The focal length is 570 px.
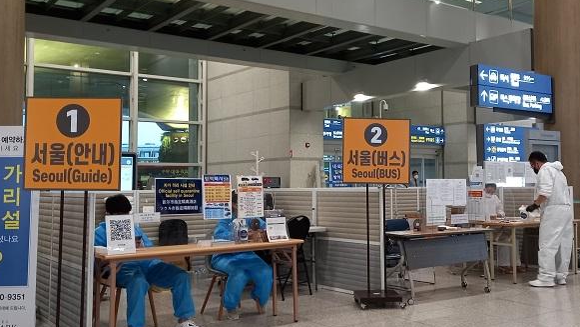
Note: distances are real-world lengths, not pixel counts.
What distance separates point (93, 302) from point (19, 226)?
753 mm

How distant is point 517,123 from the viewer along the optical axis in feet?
42.4

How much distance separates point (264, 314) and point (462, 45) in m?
6.11

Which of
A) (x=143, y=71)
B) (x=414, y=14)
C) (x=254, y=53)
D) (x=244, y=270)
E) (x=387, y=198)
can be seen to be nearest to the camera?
(x=244, y=270)

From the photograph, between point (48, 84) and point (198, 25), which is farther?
point (48, 84)

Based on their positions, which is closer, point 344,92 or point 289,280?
point 289,280

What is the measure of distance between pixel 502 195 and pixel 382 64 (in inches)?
153

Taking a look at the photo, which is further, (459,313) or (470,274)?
(470,274)

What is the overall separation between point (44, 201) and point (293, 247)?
82.9 inches

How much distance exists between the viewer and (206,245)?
459 centimetres

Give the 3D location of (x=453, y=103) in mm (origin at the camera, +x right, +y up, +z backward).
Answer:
(4178, 1528, -14554)

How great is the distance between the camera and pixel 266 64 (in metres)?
11.1

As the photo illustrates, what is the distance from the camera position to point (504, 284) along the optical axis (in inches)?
260

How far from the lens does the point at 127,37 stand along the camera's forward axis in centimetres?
952

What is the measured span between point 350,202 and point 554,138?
4.15m

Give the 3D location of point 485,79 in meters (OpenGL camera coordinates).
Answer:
(2.71, 1.16, -7.89)

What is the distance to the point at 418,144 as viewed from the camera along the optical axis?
559 inches

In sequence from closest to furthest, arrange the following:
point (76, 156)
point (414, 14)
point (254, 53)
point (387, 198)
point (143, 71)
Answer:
point (76, 156), point (387, 198), point (414, 14), point (254, 53), point (143, 71)

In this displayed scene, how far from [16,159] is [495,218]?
548cm

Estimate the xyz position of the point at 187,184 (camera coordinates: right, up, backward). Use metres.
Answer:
(-1.10, -0.22, -6.18)

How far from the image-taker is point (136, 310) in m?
4.08

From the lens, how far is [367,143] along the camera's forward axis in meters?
5.45

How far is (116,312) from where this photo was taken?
4071mm
